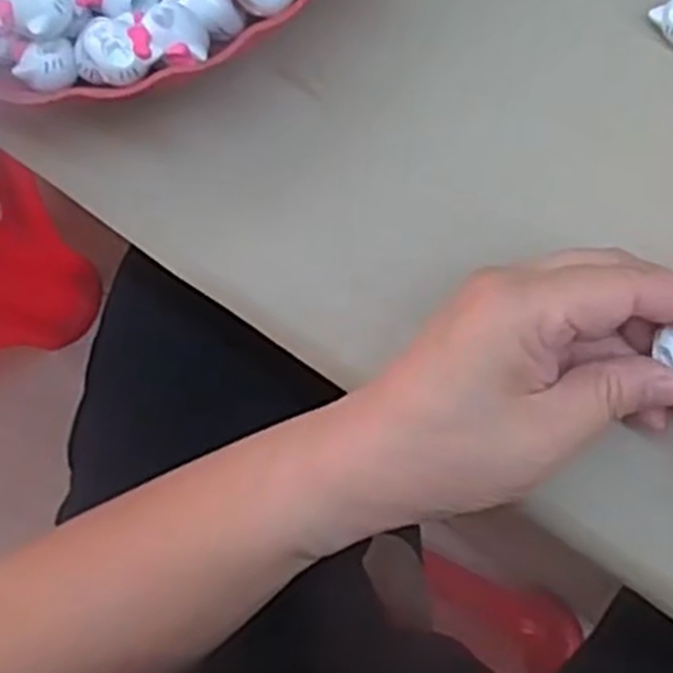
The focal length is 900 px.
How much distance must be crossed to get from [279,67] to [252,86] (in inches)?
0.51

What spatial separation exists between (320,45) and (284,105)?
0.091 ft

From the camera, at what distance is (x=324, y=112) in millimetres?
344

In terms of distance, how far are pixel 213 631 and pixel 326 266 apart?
131 millimetres

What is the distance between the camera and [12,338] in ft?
3.415

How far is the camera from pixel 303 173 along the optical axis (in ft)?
1.138

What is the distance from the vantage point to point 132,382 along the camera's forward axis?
0.573m

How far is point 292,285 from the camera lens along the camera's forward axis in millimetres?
345

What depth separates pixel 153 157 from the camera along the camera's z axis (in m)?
0.343

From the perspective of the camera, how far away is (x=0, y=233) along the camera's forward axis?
0.926 meters

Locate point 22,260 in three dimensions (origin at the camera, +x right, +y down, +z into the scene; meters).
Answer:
(-0.336, -0.084, 0.976)

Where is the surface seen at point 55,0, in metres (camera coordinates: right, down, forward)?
(-0.101, -0.121, 0.313)

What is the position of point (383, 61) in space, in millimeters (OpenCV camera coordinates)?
(19, -109, 344)

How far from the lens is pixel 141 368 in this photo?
22.57 inches

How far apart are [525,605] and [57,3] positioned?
76.3cm

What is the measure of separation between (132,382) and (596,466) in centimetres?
33.3

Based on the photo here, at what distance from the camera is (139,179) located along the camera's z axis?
0.343m
